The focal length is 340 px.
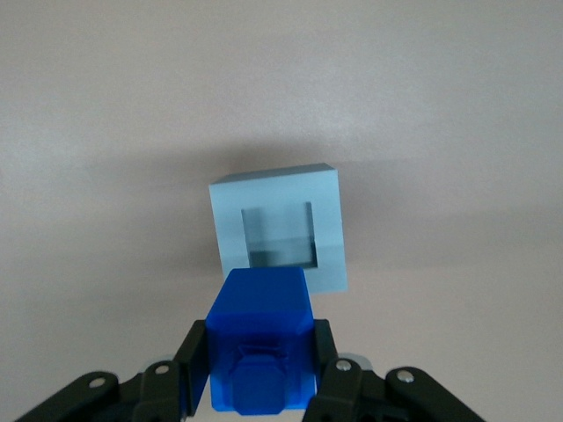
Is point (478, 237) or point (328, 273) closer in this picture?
point (328, 273)

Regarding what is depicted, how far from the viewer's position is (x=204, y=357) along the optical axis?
0.135 m

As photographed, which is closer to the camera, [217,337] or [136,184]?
[217,337]

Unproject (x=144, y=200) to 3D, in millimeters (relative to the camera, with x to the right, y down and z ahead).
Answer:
(-133, -11, 319)

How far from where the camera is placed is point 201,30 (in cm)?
29.3

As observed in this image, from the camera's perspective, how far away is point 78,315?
34.0 cm

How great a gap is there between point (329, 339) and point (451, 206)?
24.2 cm

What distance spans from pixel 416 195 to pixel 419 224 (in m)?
0.028

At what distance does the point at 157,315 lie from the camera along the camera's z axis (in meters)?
0.339

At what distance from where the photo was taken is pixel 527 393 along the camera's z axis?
1.145ft

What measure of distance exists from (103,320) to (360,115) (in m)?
0.321

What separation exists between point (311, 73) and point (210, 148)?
112 mm

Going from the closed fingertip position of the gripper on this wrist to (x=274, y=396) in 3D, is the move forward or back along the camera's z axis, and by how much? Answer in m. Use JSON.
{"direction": "back", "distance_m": 0.022}

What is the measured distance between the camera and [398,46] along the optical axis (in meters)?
0.294

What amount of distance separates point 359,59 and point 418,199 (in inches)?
5.40

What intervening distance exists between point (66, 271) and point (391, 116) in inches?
13.56

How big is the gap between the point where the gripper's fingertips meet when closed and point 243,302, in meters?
0.015

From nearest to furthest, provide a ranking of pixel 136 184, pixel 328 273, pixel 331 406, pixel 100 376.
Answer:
pixel 331 406
pixel 100 376
pixel 328 273
pixel 136 184

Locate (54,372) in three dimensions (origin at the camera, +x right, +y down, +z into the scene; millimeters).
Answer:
(-242, 169, 351)

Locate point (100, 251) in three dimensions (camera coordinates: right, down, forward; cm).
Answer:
(-18.0, 3.9, 32.8)

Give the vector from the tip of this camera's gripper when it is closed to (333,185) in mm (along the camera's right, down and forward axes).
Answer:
(44, -72, 84)

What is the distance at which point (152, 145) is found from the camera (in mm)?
310

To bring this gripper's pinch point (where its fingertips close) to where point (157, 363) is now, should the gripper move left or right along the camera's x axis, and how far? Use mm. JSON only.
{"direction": "left", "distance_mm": 32}

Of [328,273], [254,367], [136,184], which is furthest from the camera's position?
[136,184]

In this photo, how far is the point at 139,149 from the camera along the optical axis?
1.020ft

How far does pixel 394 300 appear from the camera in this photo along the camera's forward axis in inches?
13.10
